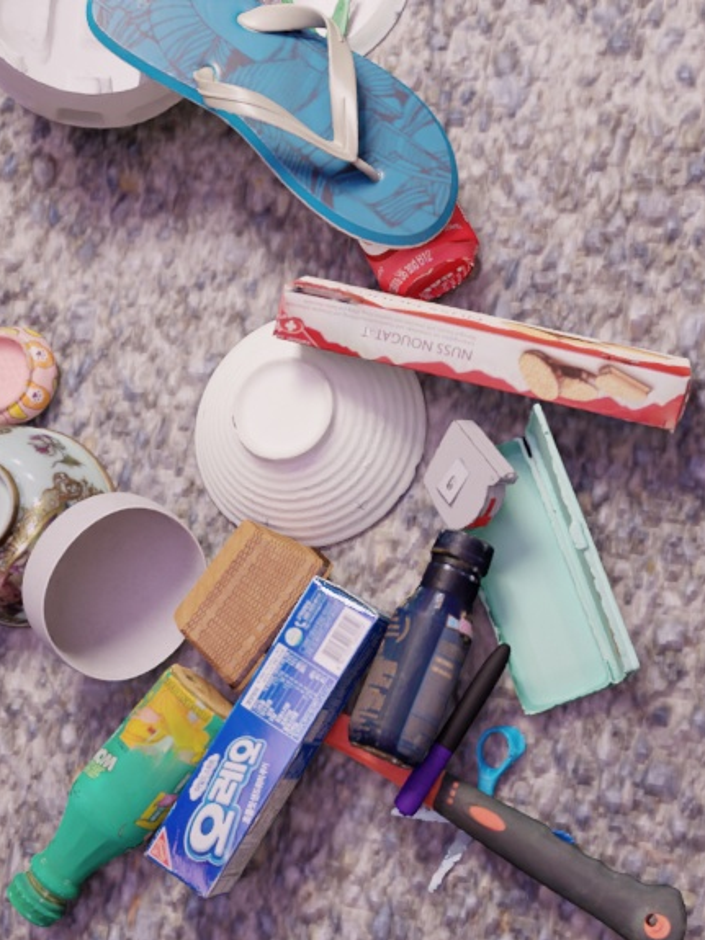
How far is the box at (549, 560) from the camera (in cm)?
100.1
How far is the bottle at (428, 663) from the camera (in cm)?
99.6
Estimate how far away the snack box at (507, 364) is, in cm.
100.7
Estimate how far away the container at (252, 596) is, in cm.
105.8
